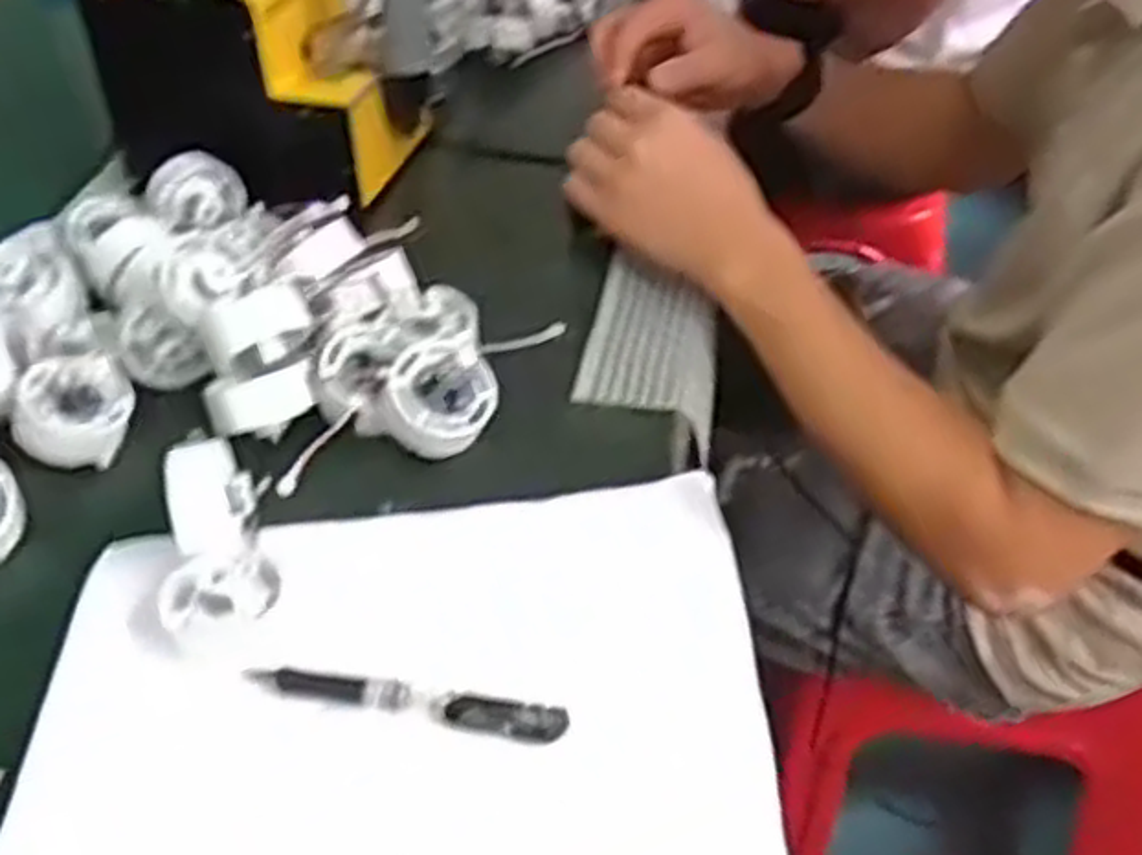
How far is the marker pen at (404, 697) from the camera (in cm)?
49.5
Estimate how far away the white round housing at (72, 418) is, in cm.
63.4
